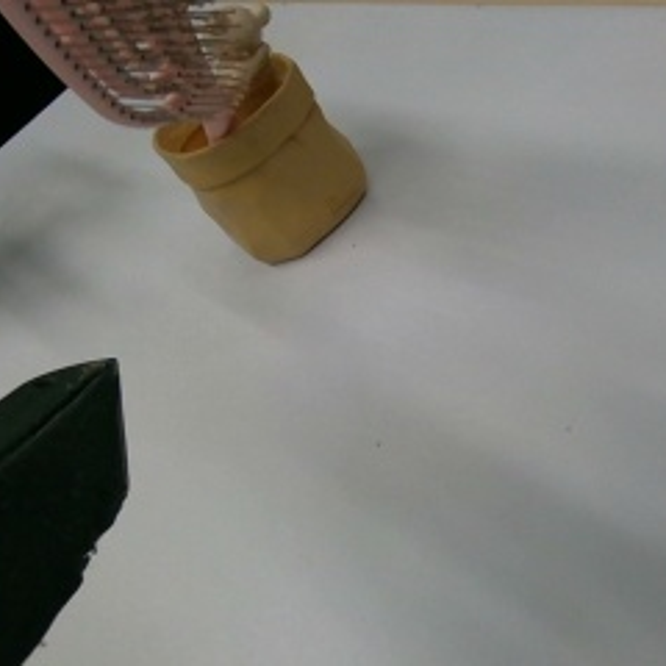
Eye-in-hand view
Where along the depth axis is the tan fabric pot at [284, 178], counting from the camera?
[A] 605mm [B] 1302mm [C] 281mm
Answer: C
